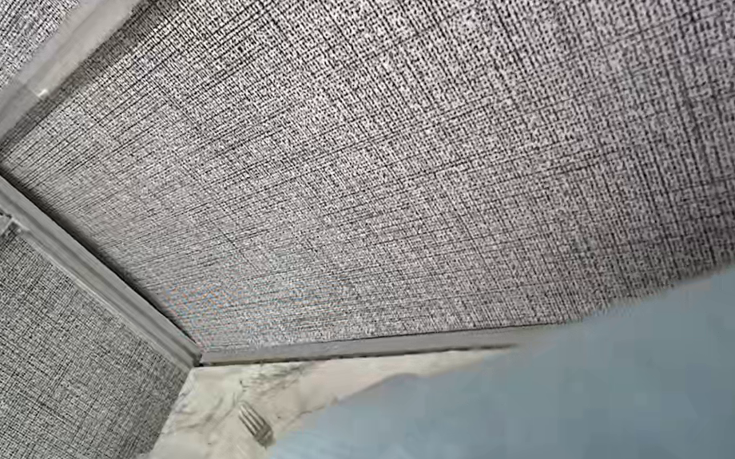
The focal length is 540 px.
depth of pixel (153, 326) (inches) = 34.6
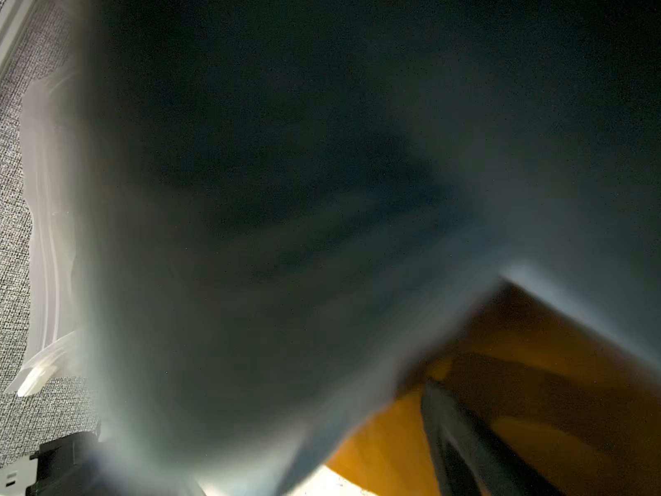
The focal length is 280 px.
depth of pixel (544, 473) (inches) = 3.8
